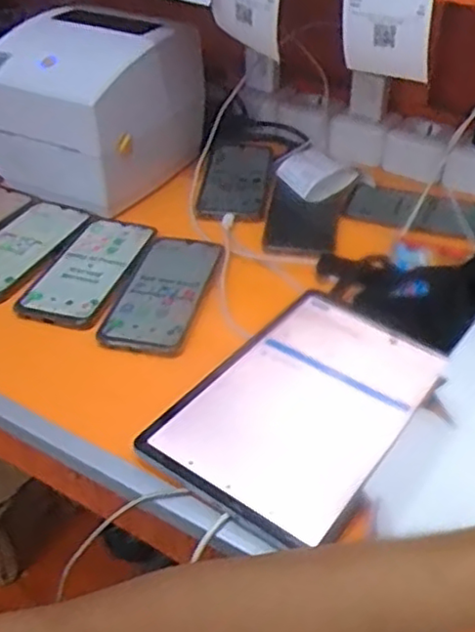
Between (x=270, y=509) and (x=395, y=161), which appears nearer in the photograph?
(x=270, y=509)

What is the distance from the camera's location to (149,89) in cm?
75.5

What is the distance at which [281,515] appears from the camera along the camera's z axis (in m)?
0.45

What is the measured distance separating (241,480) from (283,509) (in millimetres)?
39

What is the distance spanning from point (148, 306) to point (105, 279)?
0.06 m

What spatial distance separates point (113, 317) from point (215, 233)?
18.8cm

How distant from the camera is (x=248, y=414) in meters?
0.53

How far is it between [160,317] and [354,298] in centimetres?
18.2

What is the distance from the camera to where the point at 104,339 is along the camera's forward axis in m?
0.60

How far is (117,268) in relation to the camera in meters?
0.68

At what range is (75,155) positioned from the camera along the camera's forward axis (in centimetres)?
72.5

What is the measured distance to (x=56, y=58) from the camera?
70.8cm

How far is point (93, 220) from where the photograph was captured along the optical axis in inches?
29.41

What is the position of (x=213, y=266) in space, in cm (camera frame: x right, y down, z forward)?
(-2.4, -5.0, 68.3)

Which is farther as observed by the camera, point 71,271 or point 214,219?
point 214,219

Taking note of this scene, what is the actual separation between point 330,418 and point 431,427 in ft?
0.26

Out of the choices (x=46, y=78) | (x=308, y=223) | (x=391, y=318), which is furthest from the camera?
(x=308, y=223)

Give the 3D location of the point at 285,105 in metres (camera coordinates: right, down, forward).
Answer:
(0.068, -0.293, 0.936)

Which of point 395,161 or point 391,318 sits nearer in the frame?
point 391,318

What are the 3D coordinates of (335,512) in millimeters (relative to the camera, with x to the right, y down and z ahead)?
(68, 136, 457)

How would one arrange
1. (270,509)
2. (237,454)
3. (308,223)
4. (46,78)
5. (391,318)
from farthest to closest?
(308,223) > (46,78) > (391,318) > (237,454) > (270,509)

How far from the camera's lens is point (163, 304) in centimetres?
63.5

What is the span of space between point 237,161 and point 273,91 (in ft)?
0.52
